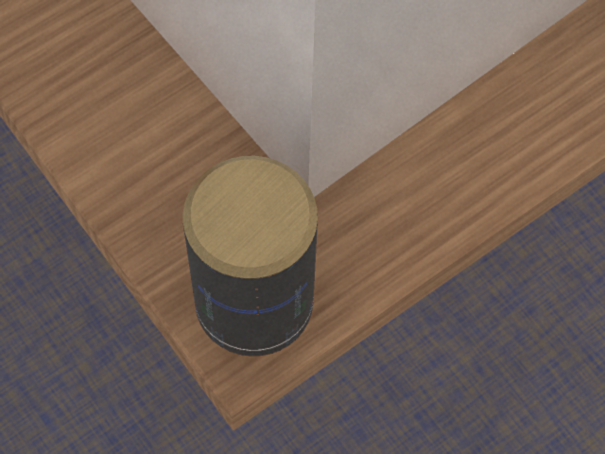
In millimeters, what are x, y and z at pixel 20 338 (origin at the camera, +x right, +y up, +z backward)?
(-286, -112, -1534)

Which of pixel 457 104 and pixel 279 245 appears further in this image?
pixel 457 104

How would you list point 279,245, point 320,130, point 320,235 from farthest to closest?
point 320,235, point 320,130, point 279,245

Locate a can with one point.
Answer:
(251, 253)

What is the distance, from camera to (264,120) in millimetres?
853

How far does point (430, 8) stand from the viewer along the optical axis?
77.8 centimetres

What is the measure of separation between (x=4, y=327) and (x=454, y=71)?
79.5 cm

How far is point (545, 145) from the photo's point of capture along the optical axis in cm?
89.3

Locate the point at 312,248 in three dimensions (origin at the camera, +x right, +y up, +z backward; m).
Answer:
(0.005, -0.010, -0.748)

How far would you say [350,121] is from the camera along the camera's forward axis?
2.706ft

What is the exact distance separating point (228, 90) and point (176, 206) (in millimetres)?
74

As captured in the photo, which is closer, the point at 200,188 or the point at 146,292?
the point at 200,188

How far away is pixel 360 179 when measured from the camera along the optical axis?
0.883 m

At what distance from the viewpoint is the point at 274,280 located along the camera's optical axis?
73.8cm

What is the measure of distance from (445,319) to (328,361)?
0.700 meters

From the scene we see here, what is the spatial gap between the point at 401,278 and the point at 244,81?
0.142 m

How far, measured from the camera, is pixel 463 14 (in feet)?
2.677

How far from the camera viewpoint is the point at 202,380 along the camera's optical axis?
840 millimetres
